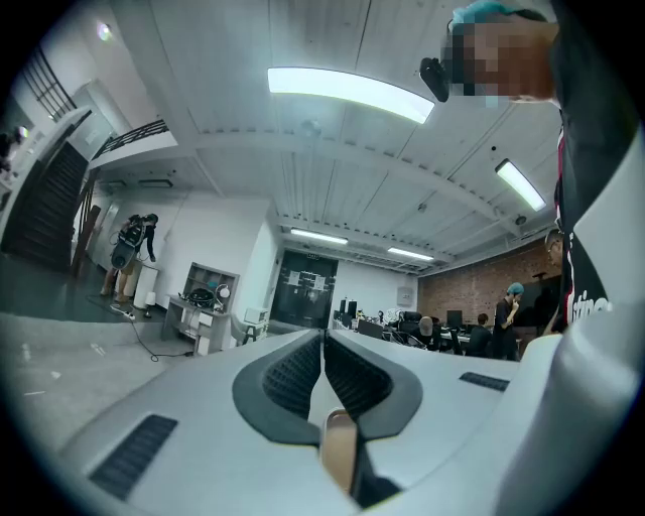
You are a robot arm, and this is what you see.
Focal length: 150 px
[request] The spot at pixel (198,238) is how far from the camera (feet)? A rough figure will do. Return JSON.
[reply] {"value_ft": 9}
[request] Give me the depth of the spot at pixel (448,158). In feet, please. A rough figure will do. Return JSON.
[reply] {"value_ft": 5}
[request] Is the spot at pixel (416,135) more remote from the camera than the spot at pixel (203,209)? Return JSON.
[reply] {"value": false}
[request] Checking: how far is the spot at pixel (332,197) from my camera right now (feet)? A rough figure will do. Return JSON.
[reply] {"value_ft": 10}
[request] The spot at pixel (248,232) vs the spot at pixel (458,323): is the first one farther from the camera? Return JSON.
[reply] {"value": false}
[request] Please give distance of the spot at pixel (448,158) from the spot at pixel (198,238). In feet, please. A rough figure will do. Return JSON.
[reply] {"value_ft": 15}
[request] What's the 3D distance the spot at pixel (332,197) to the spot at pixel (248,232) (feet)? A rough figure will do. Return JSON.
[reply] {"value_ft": 6}
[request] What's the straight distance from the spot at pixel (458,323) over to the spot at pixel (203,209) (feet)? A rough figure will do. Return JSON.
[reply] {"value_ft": 24}
